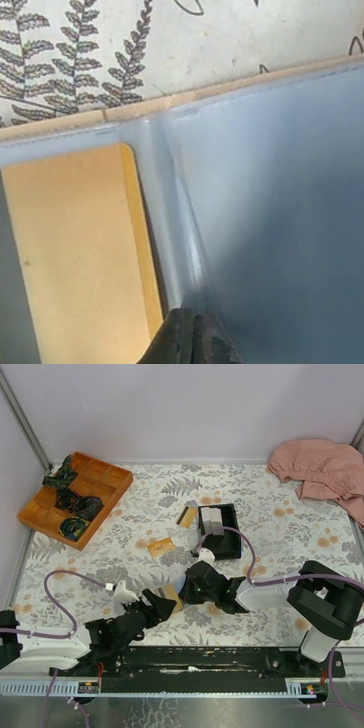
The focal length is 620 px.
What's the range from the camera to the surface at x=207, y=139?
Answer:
Roughly 144 millimeters from the viewpoint.
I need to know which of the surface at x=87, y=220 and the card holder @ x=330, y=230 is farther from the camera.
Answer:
I'd go with the surface at x=87, y=220.
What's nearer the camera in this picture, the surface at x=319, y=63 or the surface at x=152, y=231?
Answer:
The surface at x=319, y=63 is closest.
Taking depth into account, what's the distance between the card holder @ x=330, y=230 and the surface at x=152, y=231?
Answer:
That's roughly 44 millimeters.
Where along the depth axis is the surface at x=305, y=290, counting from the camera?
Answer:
136 millimeters.
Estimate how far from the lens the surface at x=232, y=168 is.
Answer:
About 143 millimeters.
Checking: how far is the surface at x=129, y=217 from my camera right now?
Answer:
The camera is 153 millimeters from the surface at x=129, y=217.
